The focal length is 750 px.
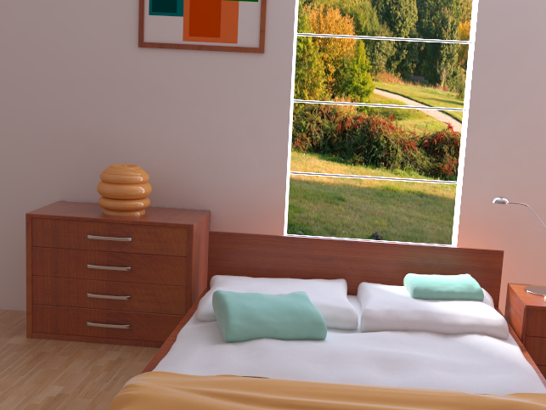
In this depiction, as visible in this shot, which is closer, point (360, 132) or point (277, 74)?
point (277, 74)

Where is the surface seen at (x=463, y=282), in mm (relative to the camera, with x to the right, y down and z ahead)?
(842, 342, 3305)

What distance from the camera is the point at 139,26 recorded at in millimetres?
3833

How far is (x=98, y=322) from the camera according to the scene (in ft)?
12.1

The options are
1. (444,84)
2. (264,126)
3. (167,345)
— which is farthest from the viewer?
(444,84)

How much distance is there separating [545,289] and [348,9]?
3.07 metres

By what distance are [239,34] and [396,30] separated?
2.28m

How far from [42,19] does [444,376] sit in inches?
106

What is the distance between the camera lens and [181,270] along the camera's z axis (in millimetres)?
3589

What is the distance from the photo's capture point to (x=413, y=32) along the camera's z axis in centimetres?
571

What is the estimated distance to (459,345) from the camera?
116 inches

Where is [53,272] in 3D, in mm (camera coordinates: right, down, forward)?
(-1059, 324, 3662)

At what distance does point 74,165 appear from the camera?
3.99 meters

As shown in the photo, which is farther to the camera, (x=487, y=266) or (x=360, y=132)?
(x=360, y=132)

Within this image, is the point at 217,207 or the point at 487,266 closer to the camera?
the point at 487,266

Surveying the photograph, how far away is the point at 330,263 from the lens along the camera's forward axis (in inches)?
144

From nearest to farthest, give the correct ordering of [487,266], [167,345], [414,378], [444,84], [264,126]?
1. [414,378]
2. [167,345]
3. [487,266]
4. [264,126]
5. [444,84]

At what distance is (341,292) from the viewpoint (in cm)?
338

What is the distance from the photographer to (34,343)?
365 centimetres

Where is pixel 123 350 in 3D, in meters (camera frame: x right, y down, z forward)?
(-0.71, 0.69, 3.61)

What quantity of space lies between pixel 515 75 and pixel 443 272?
1034mm

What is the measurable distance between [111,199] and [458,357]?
180 cm

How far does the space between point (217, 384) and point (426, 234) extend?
3807mm
